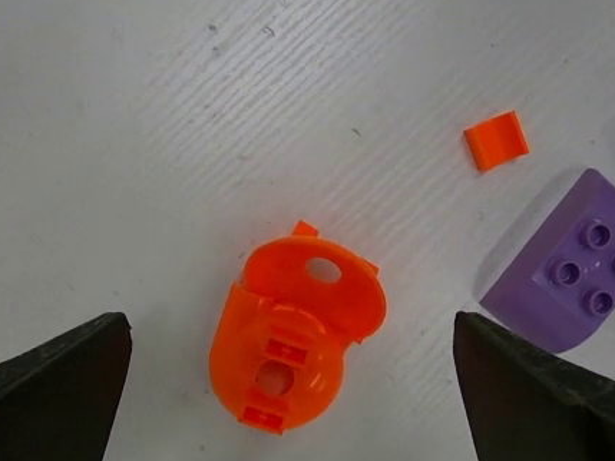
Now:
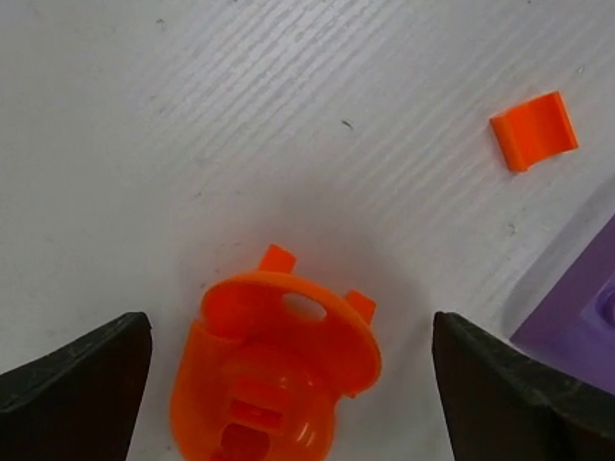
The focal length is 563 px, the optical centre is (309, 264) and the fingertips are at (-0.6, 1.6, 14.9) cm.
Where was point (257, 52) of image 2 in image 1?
[289, 75]
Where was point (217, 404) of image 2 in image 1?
[252, 350]
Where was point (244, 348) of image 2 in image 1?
[273, 304]
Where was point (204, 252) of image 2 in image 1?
[242, 229]
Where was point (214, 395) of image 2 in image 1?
[249, 342]
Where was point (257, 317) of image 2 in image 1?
[285, 278]
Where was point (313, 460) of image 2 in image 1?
[325, 398]
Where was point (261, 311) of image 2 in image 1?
[289, 273]
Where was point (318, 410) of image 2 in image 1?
[331, 356]
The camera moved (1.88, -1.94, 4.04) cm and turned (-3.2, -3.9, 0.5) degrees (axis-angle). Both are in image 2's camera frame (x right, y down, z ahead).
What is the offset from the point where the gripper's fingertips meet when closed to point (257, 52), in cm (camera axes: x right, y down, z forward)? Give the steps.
Match in image 1: (289, 75)
Lens distortion: small
With the camera's turn undone = (289, 75) rotated by (3.2, 3.9, -0.5) degrees = (326, 39)
Shift in x = 326 - 257 = 69 px
Pixels from centre = 326 - 309 = 17 px
Depth = (focal length * move right - pixels from centre * move ahead) / shift = (563 * 1.88 - 17 * 4.04) / 69 = (1058.44 - 68.68) / 69 = 989.76 / 69 = 14.3 cm
Right of the camera = (x - centre x) * depth / focal length = (257 - 309) * 14.3 / 563 = -1.3 cm
Down from the camera = (y - centre y) * depth / focal length = (52 - 264) * 14.3 / 563 = -5.4 cm
From the fingertips = (right, down, depth) - fingertips = (-1.3, -5.4, 14.3) - (-0.6, 1.6, 14.9) = (-0.7, -7.0, -0.6) cm
Between the fingers? no
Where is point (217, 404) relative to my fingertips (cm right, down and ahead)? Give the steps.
Match in image 1: (252, 350)
Lens distortion: small
With the camera's turn undone = (252, 350) rotated by (3.2, 3.9, -0.5) degrees = (291, 318)
Shift in y = 318 - 404 = -86 px
Pixels from centre = 318 - 264 = 54 px
Depth = (focal length * move down - pixels from centre * move ahead) / shift = (563 * (-1.94) - 54 * 4.04) / (-86) = (-1092.22 - 218.16) / (-86) = -1310.38 / (-86) = 15.2 cm
Right of the camera = (x - centre x) * depth / focal length = (217 - 309) * 15.2 / 563 = -2.5 cm
Down from the camera = (y - centre y) * depth / focal length = (404 - 264) * 15.2 / 563 = 3.8 cm
From the fingertips = (right, down, depth) - fingertips = (-2.5, 3.8, 15.2) - (-0.6, 1.6, 14.9) = (-1.9, 2.2, 0.3) cm
Between the fingers? maybe
